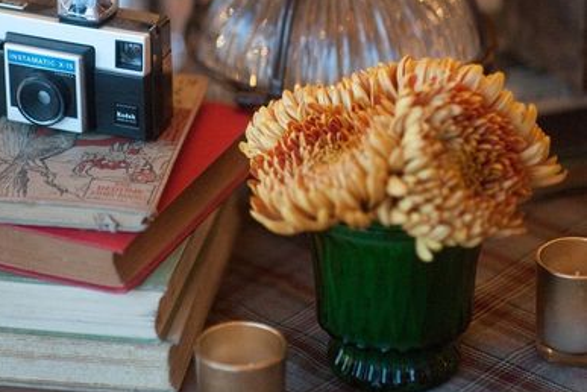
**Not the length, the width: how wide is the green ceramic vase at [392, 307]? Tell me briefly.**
93 millimeters

